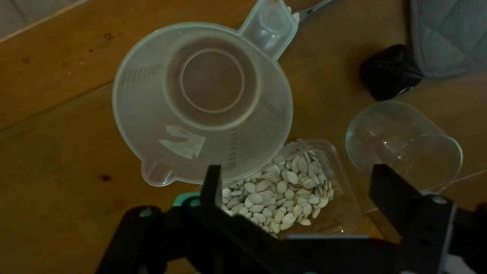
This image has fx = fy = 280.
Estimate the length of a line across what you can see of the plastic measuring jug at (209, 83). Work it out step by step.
Real size ≈ 12.8 cm
Opposite edges: (192, 22), (237, 179)
Size in pixels = sqrt((237 - 192)^2 + (179 - 22)^2) = 163 px
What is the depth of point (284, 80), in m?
0.21
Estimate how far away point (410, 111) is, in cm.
31.6
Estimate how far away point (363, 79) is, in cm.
31.8
